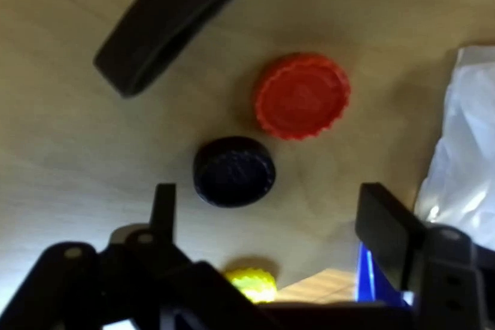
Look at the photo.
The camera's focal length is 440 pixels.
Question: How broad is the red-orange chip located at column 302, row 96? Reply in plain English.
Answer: Looks like 0.033m.

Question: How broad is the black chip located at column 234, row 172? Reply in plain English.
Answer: Looks like 0.030m.

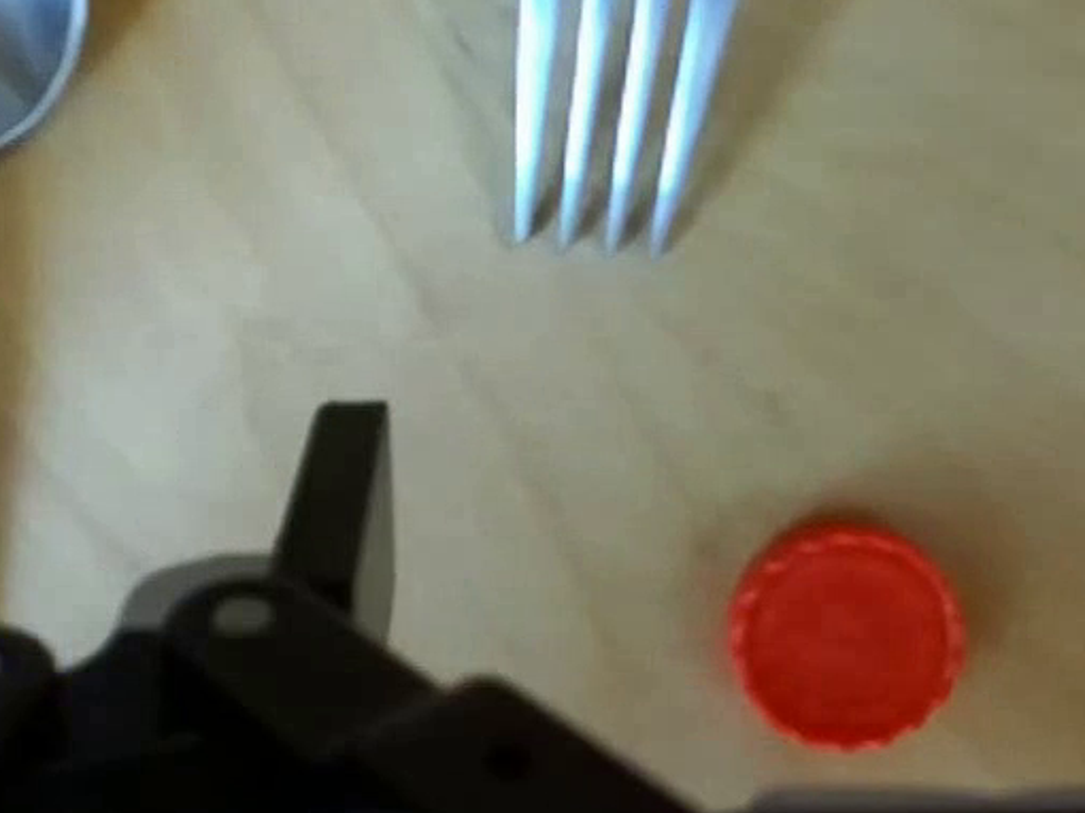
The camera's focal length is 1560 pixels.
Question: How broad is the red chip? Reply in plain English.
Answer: Looks like 0.034m.

